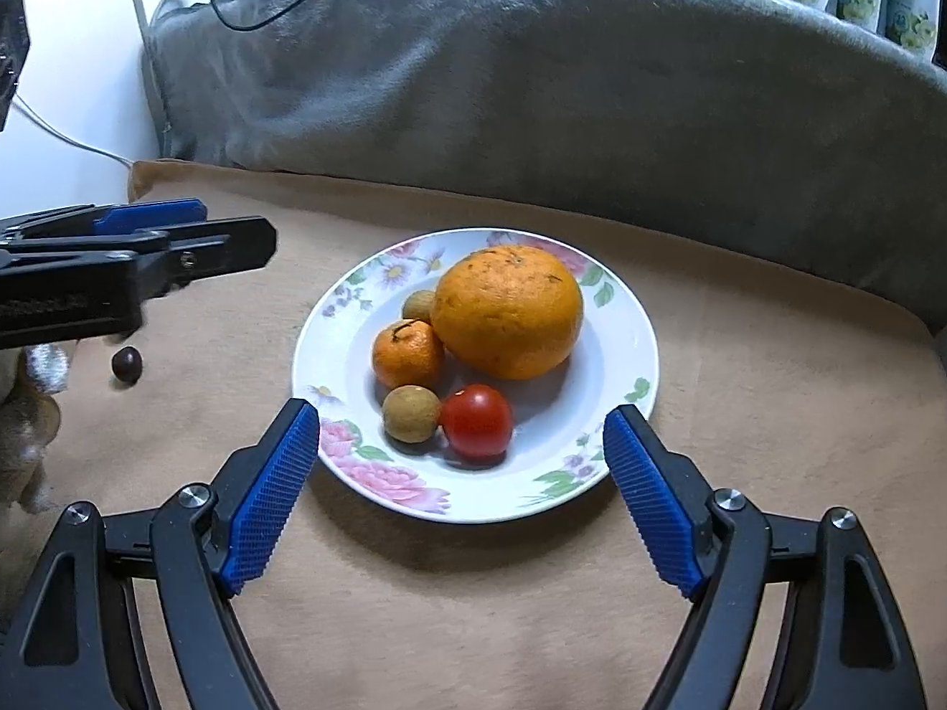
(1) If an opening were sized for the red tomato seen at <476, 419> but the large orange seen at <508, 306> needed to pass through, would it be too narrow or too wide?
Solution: too narrow
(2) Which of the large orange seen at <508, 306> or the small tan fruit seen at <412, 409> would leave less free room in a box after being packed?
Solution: the large orange
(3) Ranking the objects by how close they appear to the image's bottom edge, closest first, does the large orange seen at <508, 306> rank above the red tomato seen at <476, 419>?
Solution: no
